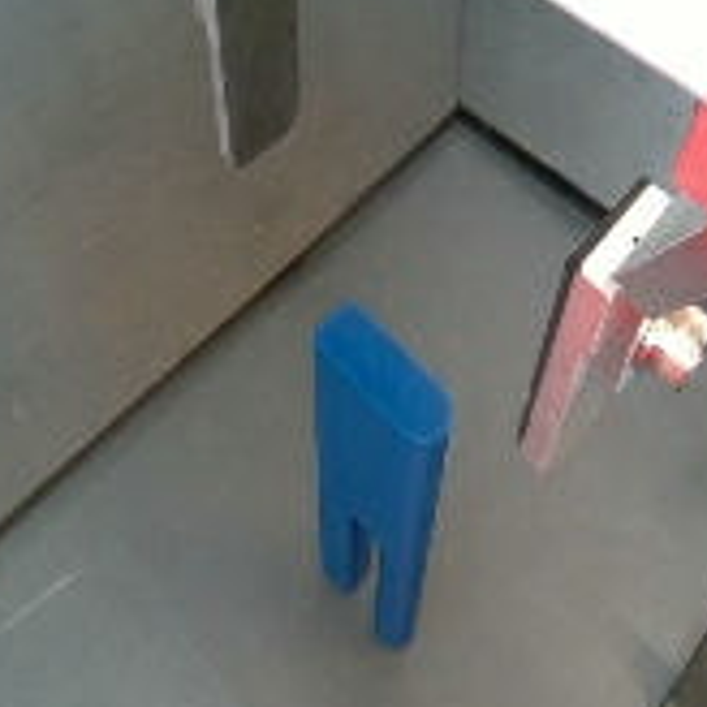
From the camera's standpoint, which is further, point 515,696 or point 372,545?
point 372,545

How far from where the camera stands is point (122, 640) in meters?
0.236

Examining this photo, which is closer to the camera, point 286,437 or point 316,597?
point 316,597

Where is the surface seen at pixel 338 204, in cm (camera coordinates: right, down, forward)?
(-0.7, -5.4, 33.3)

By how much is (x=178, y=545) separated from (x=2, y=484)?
6.8 cm

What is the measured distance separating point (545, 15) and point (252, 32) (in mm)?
255

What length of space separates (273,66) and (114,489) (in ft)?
0.522

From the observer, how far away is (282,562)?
0.252 metres

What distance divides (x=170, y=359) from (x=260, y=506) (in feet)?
0.207

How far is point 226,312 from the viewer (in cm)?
30.0

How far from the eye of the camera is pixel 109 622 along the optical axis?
23.9cm

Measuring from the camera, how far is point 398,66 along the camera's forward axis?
1.165 ft

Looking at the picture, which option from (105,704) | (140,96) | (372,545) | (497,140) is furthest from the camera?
(497,140)

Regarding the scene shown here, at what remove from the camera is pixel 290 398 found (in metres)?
0.290

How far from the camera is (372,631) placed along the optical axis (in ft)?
0.789

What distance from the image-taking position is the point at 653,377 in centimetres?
30.1

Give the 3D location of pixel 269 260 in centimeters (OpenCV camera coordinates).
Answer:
(-3.9, -3.2, 31.2)

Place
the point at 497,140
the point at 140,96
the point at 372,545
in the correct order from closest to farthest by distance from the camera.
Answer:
1. the point at 372,545
2. the point at 140,96
3. the point at 497,140

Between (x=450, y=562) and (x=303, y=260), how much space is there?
5.29 inches

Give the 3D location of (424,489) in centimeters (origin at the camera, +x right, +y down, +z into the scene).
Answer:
(1.8, 2.6, 17.4)

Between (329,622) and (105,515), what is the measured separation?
9.4 centimetres

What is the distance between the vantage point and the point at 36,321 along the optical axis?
25.6 centimetres

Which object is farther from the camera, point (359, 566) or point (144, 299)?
point (144, 299)
